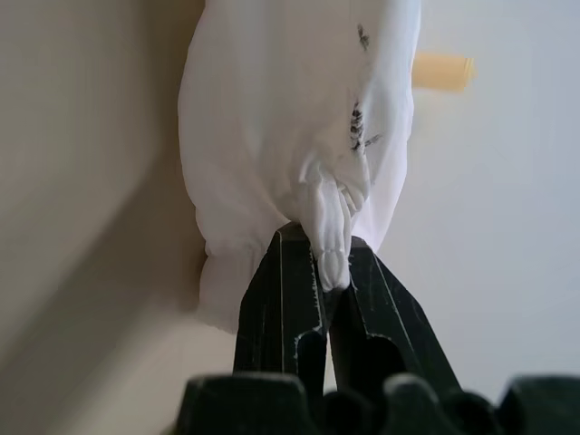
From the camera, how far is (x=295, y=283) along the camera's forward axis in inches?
2.52

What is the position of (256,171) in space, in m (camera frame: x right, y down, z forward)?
(-0.007, -0.011, 0.087)

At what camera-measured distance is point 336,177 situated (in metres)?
0.076

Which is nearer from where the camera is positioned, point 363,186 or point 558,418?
point 558,418

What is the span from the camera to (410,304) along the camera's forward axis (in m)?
0.064

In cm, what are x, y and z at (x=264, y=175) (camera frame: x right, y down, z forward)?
(-0.5, -1.0, 8.6)

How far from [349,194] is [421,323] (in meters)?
0.029

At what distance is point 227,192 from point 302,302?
44mm

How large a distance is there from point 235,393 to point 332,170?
0.047 meters

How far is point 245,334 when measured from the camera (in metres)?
0.061

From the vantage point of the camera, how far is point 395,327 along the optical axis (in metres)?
0.061

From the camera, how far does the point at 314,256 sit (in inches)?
2.72

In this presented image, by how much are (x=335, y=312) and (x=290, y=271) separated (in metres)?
0.012

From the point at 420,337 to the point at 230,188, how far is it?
0.058m

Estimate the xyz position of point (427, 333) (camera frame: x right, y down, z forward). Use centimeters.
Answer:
(2.4, 2.0, 6.1)

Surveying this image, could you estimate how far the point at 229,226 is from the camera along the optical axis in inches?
4.05

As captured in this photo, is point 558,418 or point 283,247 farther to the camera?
point 283,247

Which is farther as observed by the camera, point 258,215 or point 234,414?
point 258,215

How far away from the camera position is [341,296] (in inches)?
2.63

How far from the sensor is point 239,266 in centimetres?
11.1

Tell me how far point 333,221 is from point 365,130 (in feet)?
0.067
